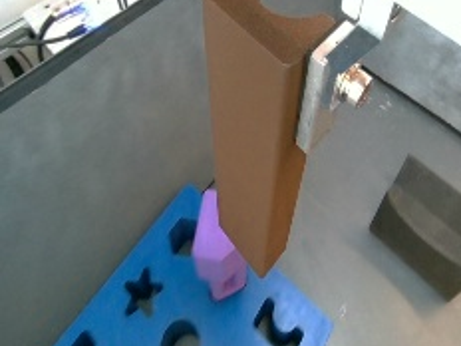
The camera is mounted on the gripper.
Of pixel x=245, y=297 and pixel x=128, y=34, pixel x=245, y=297 is lower.
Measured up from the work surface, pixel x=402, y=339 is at 0.0 cm.
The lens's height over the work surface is 40.9 cm.
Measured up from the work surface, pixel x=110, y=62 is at 14.1 cm.
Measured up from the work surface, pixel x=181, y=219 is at 4.3 cm.
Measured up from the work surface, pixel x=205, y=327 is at 4.7 cm.
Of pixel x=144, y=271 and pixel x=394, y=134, pixel x=144, y=271 is higher.
